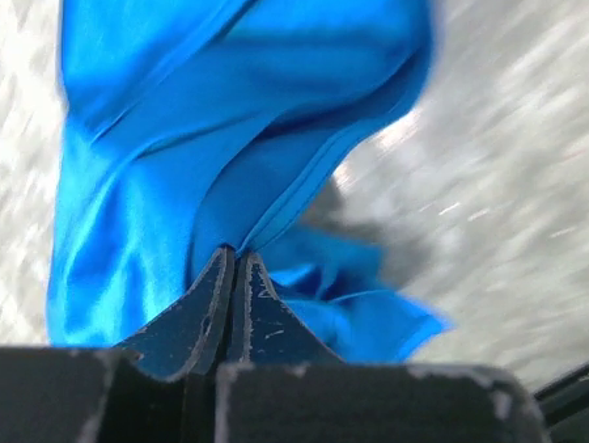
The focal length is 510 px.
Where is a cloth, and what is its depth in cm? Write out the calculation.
Position in the image: (246, 26)
Endpoints: (67, 115), (384, 126)
Size in the image = √((384 - 67)² + (126 - 115)²) = 317 px
Real size ≈ 15.9 cm
Distance from the camera = focal length × real size / size in the image = 510 × 15.9 / 317 = 25.6 cm
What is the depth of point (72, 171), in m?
0.27
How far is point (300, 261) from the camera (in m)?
0.26
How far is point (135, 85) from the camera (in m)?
0.25
